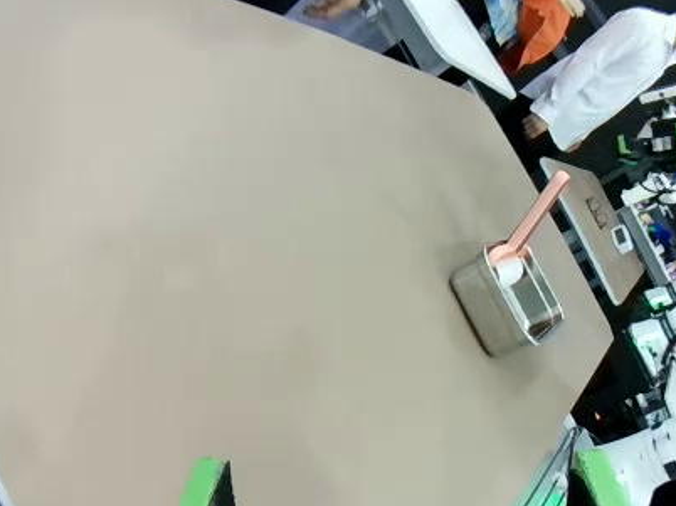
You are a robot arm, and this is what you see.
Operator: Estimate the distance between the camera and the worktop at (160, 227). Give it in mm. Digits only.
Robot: 384
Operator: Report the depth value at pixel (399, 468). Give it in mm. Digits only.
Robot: 439
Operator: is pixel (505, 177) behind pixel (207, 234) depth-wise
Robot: Yes.
